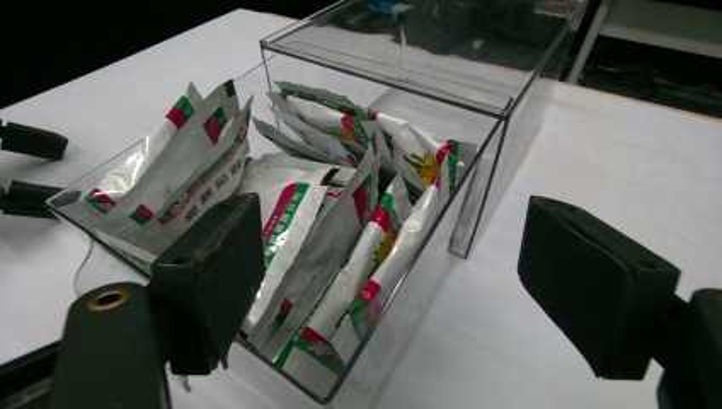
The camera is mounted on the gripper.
Find the distance between the sachets near (341,247) and the camera.
That's 0.137 metres.
What's the camera's distance to the surface at (474,290)?
Maybe 0.227 metres.
Between the surface at (472,385) and the surface at (295,300), which is nearer the lens?
Should be the surface at (295,300).
